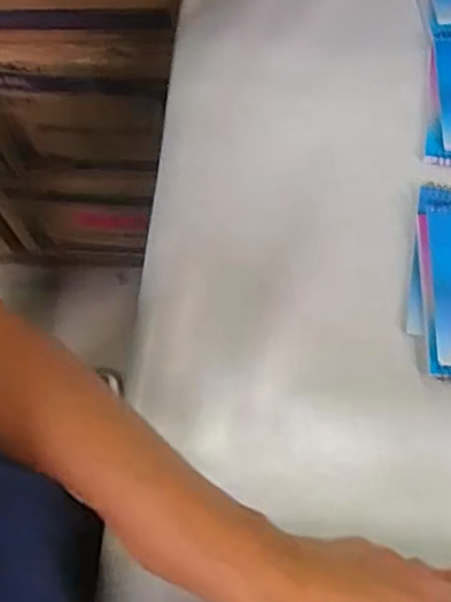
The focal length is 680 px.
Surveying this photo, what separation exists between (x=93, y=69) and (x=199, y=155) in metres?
0.332

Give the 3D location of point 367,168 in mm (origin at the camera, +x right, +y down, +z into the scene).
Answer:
(136, -127, 635)

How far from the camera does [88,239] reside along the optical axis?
1.363 meters

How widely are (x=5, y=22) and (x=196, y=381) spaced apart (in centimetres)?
54.7

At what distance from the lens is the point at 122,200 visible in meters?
1.224

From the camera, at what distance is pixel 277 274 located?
596 millimetres

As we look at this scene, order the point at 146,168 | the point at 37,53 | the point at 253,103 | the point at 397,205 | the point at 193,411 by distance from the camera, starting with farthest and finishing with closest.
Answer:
the point at 146,168 > the point at 37,53 > the point at 253,103 > the point at 397,205 > the point at 193,411

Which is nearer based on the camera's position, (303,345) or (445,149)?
(303,345)

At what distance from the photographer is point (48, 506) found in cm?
52.6

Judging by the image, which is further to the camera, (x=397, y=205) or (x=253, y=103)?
(x=253, y=103)

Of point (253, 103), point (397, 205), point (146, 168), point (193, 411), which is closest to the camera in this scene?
point (193, 411)

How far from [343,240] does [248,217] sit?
0.292ft

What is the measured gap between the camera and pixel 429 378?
1.840ft

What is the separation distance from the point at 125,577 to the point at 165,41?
613 mm

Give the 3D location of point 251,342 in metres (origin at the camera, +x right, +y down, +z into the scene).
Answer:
(0.022, 0.033, 0.572)

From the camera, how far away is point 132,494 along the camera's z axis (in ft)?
1.118

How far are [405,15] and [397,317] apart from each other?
360 mm

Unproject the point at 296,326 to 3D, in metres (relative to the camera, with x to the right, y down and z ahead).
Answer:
(0.060, 0.020, 0.579)

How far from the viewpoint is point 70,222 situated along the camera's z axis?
1298 millimetres

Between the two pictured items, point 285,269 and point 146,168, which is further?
point 146,168

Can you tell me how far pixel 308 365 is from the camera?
566 mm

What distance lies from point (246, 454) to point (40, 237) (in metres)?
0.936

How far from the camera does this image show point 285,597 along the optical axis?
324mm
